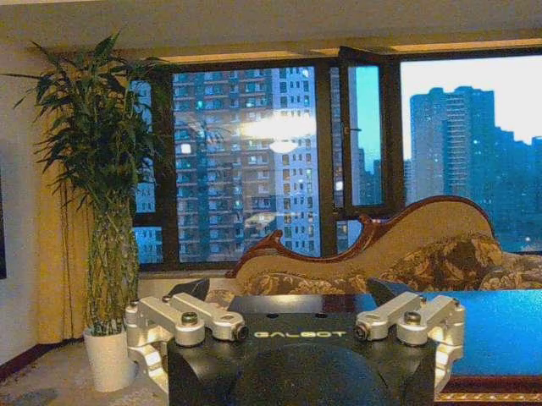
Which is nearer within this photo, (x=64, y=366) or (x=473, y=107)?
(x=64, y=366)

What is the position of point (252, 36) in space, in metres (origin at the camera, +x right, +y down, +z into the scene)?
(-0.125, -1.172, 2.290)

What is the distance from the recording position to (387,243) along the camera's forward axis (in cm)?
202.5

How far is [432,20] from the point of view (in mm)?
2163

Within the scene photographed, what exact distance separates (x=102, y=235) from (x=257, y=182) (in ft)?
4.329

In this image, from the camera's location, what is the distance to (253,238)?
2844 millimetres

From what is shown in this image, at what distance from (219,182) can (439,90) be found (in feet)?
6.543

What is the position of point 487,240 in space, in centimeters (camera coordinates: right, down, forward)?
(115.4, 18.2, 176.4)

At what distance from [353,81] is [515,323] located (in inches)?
93.51

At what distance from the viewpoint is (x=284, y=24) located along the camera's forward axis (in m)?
2.132

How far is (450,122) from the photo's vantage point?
277.7 cm

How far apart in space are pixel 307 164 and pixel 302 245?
2.286 feet

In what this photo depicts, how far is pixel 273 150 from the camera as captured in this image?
283.3 centimetres

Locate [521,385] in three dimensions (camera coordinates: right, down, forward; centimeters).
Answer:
(37.7, 27.0, 49.9)

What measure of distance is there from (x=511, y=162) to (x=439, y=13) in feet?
4.820

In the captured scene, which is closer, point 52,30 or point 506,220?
point 52,30

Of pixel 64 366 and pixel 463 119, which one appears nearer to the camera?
pixel 64 366

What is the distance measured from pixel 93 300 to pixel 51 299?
0.685m

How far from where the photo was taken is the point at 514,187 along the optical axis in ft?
9.194

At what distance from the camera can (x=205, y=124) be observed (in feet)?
9.262

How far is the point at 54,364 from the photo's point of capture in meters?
2.229
